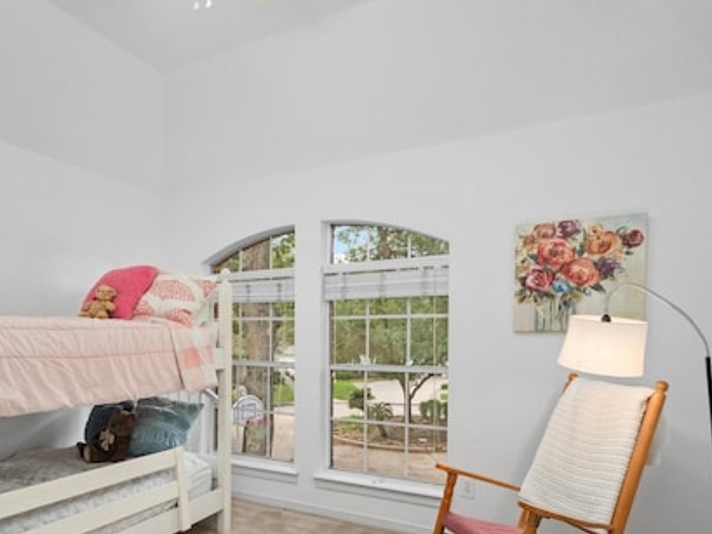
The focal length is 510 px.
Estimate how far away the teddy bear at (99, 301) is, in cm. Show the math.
Opposite edges: (80, 309), (114, 309)
Actual size ≈ 20.1 cm
Apparent size = 114 - 80 = 34 px
Depth = focal length * actual size / apparent size = 510 * 20.1 / 34 = 301.5 cm
